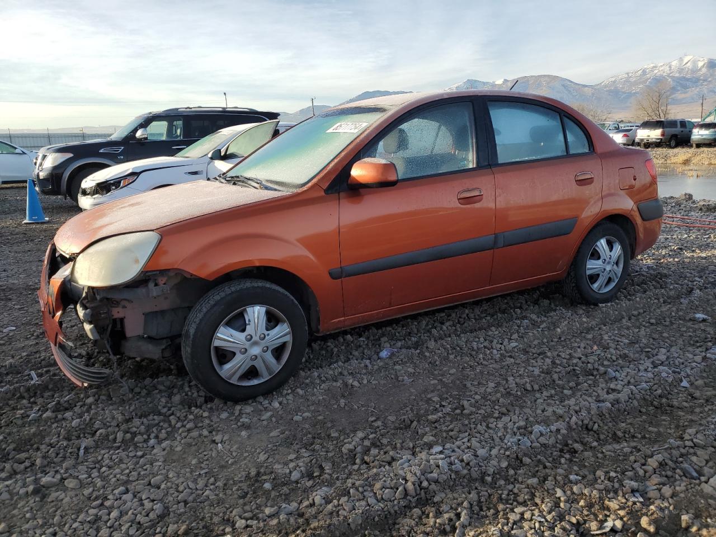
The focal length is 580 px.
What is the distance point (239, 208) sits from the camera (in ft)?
10.9

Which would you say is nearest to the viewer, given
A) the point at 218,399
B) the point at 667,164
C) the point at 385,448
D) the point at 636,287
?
the point at 385,448

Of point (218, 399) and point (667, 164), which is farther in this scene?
point (667, 164)

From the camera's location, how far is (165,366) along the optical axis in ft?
12.6

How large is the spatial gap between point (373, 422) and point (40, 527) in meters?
1.58

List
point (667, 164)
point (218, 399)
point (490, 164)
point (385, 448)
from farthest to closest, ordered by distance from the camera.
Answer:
point (667, 164)
point (490, 164)
point (218, 399)
point (385, 448)

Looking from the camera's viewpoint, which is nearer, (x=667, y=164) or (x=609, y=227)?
(x=609, y=227)

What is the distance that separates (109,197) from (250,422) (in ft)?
18.2

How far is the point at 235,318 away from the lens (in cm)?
324

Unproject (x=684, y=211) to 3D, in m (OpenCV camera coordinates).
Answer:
(5.68, -1.00, 10.05)

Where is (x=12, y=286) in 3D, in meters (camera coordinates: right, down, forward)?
(-3.43, 0.18, 5.73)

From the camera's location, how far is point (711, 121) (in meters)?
30.2

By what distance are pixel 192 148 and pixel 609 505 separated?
784cm

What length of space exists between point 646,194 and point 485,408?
8.90 ft

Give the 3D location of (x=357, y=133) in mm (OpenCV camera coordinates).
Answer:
(-5, -876, 3766)

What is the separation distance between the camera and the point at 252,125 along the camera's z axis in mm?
8219

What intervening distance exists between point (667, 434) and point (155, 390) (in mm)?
2823

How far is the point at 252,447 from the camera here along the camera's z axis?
291cm

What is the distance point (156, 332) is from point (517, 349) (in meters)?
2.35

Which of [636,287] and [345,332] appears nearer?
[345,332]

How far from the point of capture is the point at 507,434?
9.50ft

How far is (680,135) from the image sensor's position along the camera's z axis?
1283 inches

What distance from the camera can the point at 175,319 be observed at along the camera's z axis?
10.9 ft
